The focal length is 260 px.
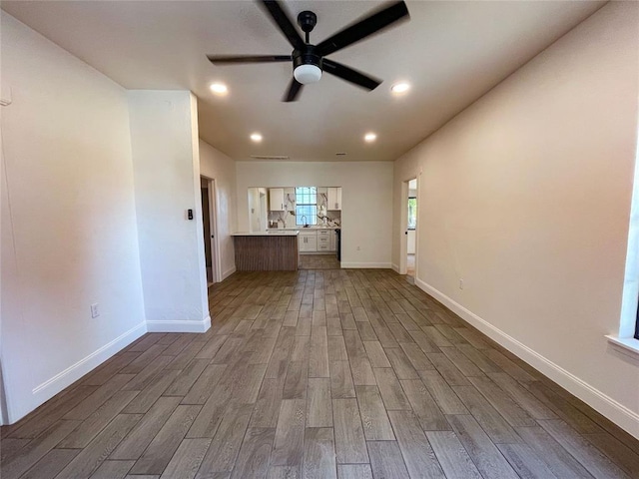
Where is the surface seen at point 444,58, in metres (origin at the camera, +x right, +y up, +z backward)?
(1.01, 1.46, -2.05)

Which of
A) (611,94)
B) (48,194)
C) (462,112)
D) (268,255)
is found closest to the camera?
(611,94)

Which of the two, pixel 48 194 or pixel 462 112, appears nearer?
pixel 48 194

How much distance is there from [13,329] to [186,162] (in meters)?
1.85

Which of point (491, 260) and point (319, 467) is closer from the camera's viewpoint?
point (319, 467)

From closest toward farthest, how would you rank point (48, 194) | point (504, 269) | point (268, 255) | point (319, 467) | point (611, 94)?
point (319, 467) < point (611, 94) < point (48, 194) < point (504, 269) < point (268, 255)

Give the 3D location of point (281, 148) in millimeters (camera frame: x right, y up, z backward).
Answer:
(-718, 1706, -4762)

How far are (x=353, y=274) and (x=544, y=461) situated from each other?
14.0ft

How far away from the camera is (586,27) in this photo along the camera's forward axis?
1.67m

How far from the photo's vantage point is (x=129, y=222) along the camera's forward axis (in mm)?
2664

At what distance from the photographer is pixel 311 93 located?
2.60 m

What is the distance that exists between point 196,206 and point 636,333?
11.8ft

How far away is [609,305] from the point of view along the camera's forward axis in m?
1.59

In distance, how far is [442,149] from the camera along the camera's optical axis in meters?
3.65

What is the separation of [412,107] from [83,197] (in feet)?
11.2

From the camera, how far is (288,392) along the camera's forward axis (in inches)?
73.7

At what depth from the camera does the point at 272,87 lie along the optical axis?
2.49 metres

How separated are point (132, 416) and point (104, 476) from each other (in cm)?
42

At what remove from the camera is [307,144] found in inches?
177

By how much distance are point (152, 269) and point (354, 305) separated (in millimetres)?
2571

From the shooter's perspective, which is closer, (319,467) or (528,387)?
(319,467)

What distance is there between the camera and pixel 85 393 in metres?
1.89

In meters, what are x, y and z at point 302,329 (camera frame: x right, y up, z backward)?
(-0.20, -1.03, -2.90)
